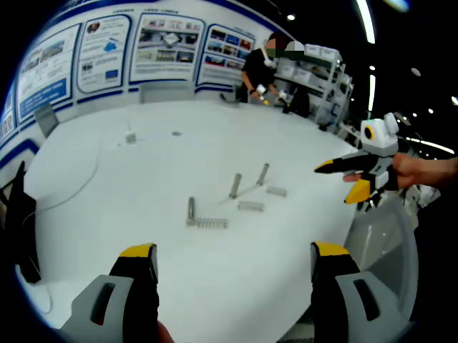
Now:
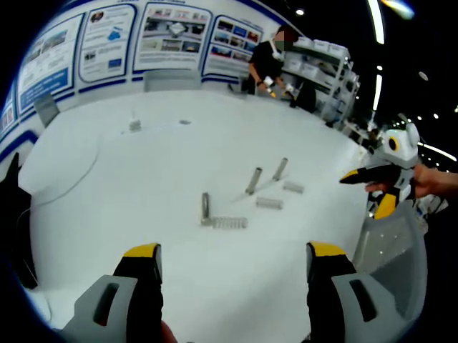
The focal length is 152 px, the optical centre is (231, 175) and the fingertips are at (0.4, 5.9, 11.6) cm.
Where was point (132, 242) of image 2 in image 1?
[127, 243]
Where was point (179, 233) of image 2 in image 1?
[168, 232]
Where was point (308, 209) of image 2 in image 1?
[291, 211]
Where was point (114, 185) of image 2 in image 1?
[112, 192]
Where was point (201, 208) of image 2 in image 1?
[187, 211]
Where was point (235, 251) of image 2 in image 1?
[217, 248]
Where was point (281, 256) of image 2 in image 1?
[261, 254]
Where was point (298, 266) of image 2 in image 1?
[277, 265]
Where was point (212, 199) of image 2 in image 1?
[198, 202]
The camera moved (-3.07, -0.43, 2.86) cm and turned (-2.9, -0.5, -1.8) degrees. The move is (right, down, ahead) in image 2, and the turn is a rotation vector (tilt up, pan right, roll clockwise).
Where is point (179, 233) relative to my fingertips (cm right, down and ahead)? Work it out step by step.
Match in image 1: (168, 232)
Lens distortion: too large to triangulate
Depth ≈ 19.6 cm
Right of the camera ≈ -7.3 cm
Down from the camera ≈ 8.3 cm
From the fingertips = (right, down, depth) − fingertips = (-7.3, 8.3, 19.6) − (0.4, 5.9, 11.6) = (-7.7, 2.4, 8.0) cm
Between the fingers? no
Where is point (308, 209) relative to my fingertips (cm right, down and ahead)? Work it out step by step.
Match in image 1: (291, 211)
Lens distortion: too large to triangulate
Depth ≈ 29.0 cm
Right of the camera ≈ 16.3 cm
Down from the camera ≈ 7.4 cm
From the fingertips = (right, down, depth) − fingertips = (16.3, 7.4, 29.0) − (0.4, 5.9, 11.6) = (15.9, 1.5, 17.4) cm
Between the fingers? no
